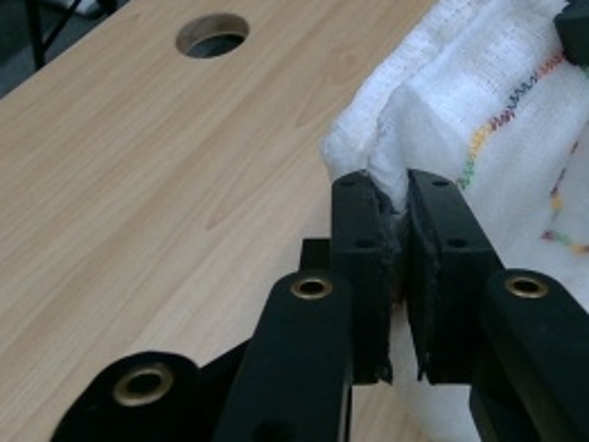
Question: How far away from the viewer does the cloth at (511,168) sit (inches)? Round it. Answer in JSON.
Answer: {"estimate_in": 5}

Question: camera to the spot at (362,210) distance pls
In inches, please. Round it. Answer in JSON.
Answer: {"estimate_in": 4}

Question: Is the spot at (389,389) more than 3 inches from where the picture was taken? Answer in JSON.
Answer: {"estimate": true}

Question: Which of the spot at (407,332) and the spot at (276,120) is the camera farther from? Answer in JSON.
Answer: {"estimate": "spot at (276,120)"}

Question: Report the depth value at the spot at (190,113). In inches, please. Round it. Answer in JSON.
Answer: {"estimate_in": 12}

